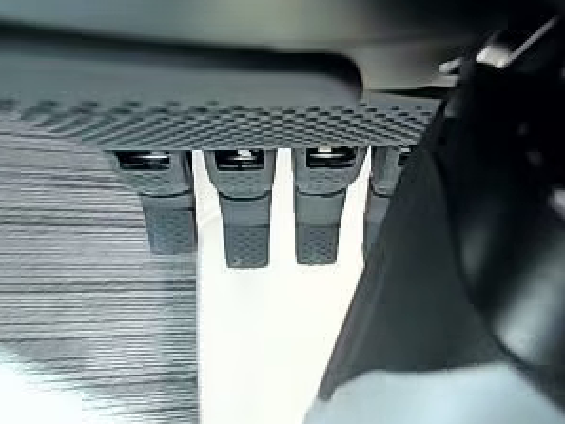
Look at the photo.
> From the camera's point of view, is the spot at (438,217) or the spot at (331,208) farther away?
The spot at (331,208).
> From the camera's point of view, is the spot at (151,179) or the spot at (145,109) farther away?
The spot at (151,179).
> From the camera's point of view, is the spot at (352,326) or the spot at (92,358) farther away?
The spot at (92,358).
> Find the distance between the spot at (465,156) and the camera.
6.5 cm.
> need distance the spot at (438,217) to the spot at (92,358)
56.0 cm.
> what's the real distance the spot at (151,179) to the spot at (352,326)
7.4 cm.
